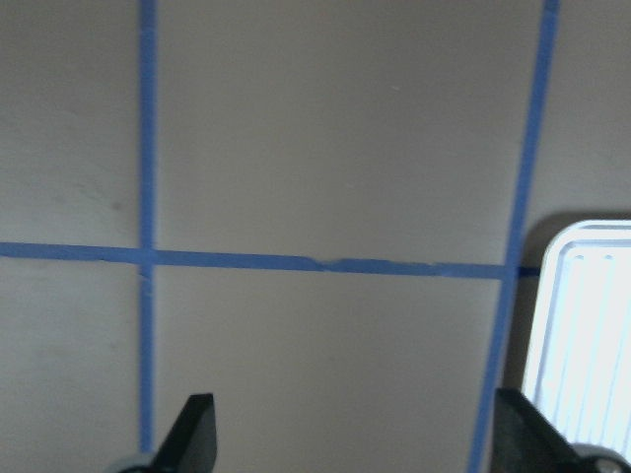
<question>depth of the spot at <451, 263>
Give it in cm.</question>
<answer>30.5 cm.</answer>
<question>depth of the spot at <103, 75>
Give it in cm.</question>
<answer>27.0 cm.</answer>
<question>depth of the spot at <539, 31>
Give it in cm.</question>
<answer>27.4 cm.</answer>
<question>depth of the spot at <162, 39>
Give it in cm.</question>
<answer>26.7 cm.</answer>
